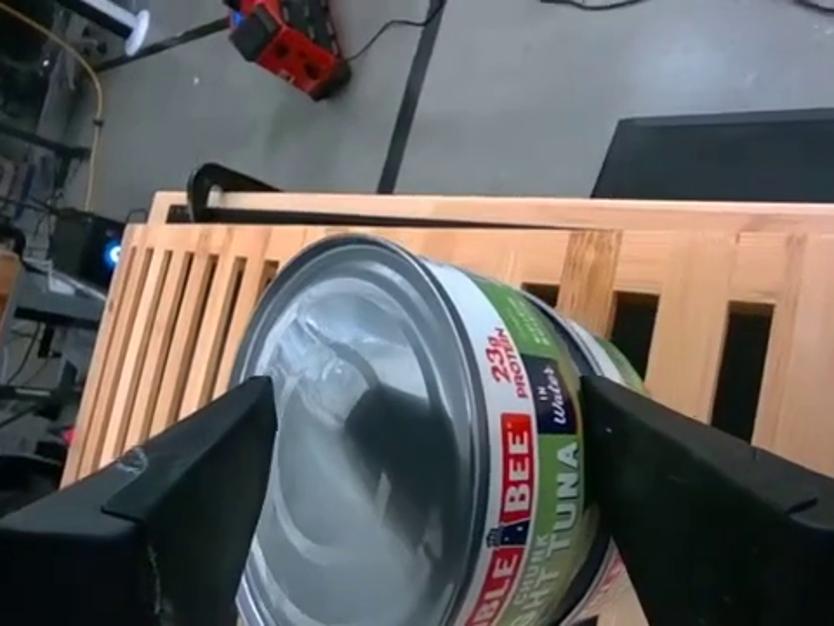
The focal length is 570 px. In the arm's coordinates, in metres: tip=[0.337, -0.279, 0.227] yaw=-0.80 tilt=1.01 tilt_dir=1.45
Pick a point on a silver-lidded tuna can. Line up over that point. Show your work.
Silver-lidded tuna can: at (423, 454)
Where the gripper would land: (437, 409)
Offset right in the image ≈ 0.009 m (as if seen from straight overhead; perspective puts the point's pixel left of the landing spot)
Offset up in the image ≈ -0.010 m
Image right, in the arm's axes = (cos(yaw), sin(yaw)) = (cos(-0.80), sin(-0.80)) = (0.697, -0.717)
Image up, in the arm's axes = (-sin(yaw), cos(yaw)) = (0.717, 0.697)
Move = offset right * image right + offset up * image up = 0.009 * (0.697, -0.717) + (-0.010) * (0.717, 0.697) = (-0.001, -0.013) m
Goal = tip + move = (0.337, -0.279) + (-0.001, -0.013) = (0.336, -0.292) m
Length of the move = sqrt((-0.001)^2 + (-0.013)^2) = 0.013 m
Lined up before the move (within 0.02 m)? 0.013 < 0.02, so yes
